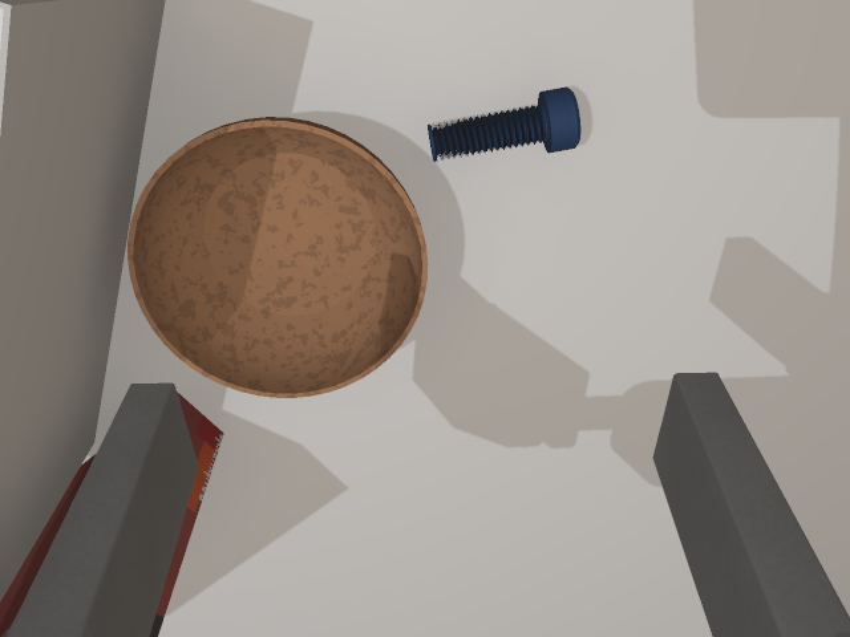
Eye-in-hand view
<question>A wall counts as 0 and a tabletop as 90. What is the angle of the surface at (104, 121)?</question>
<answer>0 deg</answer>
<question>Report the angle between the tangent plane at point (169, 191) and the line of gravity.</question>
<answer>24 deg</answer>
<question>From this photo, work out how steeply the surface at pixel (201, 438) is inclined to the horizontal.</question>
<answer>90 deg</answer>
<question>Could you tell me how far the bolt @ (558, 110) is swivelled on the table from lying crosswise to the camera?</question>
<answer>10 deg</answer>
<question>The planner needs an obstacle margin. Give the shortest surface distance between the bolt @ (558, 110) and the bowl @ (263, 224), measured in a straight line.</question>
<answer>1.4 cm</answer>
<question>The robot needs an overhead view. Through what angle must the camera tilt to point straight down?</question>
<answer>25 deg</answer>
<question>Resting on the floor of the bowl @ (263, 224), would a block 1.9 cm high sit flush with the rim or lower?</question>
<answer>Yes</answer>
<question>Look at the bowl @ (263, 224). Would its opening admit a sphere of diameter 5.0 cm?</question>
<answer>Yes</answer>
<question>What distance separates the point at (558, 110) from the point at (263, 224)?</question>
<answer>10.0 cm</answer>
